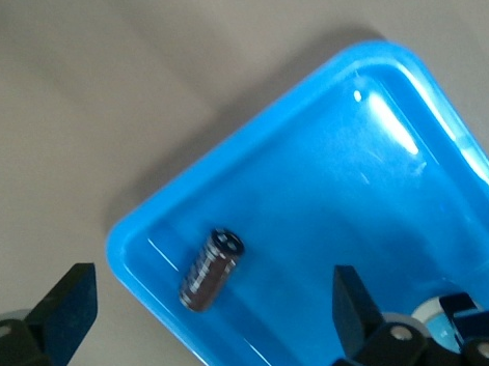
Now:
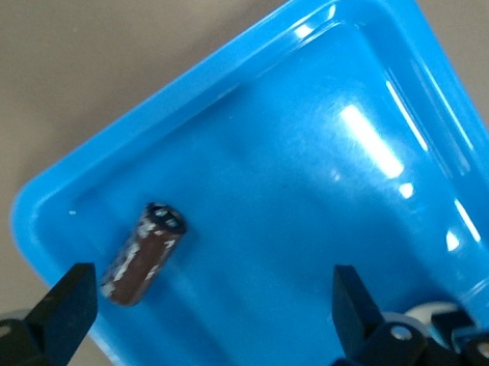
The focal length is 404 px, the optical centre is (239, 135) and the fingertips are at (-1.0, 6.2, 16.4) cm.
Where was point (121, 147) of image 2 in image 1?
[190, 193]
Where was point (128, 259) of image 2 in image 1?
[200, 276]
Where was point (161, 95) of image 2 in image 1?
[219, 151]
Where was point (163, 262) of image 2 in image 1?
[227, 277]
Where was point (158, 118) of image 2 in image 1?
[218, 169]
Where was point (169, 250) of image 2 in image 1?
[232, 267]
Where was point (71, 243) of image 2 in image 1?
[152, 265]
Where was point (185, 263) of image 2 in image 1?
[244, 275]
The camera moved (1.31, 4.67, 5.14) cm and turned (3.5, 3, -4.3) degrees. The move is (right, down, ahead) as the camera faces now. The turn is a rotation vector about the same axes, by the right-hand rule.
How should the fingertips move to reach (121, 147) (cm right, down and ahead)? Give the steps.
In image 1: (190, 193)
Lens distortion: small
With the camera's turn undone = (190, 193) rotated by (-3.5, -3, 4.3) degrees = (163, 214)
Shift in y = 214 - 147 = 67 px
Pixels from centre = 214 - 135 = 79 px
Depth = (focal length · move down - pixels from centre · move ahead) / shift = (404 · 4.67 - 79 · 5.14) / 67 = (1886.68 - 406.06) / 67 = 1480.62 / 67 = 22.1 cm
Right of the camera = (x - centre x) · depth / focal length = (121 - 239) · 22.1 / 404 = -6.5 cm
Down from the camera = (y - centre y) · depth / focal length = (147 - 135) · 22.1 / 404 = 0.7 cm
Offset = (right, down, depth) - fingertips = (-6.5, 0.7, 22.1) - (-1.0, 6.2, 16.4) = (-5.5, -5.5, 5.7) cm
Would the fingertips close on that exact spot? no
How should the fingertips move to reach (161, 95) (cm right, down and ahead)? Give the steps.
In image 1: (219, 151)
Lens distortion: small
With the camera's turn undone = (219, 151) rotated by (-3.5, -3, 4.3) degrees = (196, 174)
Shift in y = 174 - 95 = 79 px
Pixels from centre = 174 - 135 = 39 px
Depth = (focal length · move down - pixels from centre · move ahead) / shift = (404 · 4.67 - 39 · 5.14) / 79 = (1886.68 - 200.46) / 79 = 1686.22 / 79 = 21.3 cm
Right of the camera = (x - centre x) · depth / focal length = (161 - 239) · 21.3 / 404 = -4.1 cm
Down from the camera = (y - centre y) · depth / focal length = (95 - 135) · 21.3 / 404 = -2.1 cm
Offset = (right, down, depth) - fingertips = (-4.1, -2.1, 21.3) - (-1.0, 6.2, 16.4) = (-3.1, -8.3, 4.9) cm
Would the fingertips close on that exact spot? no
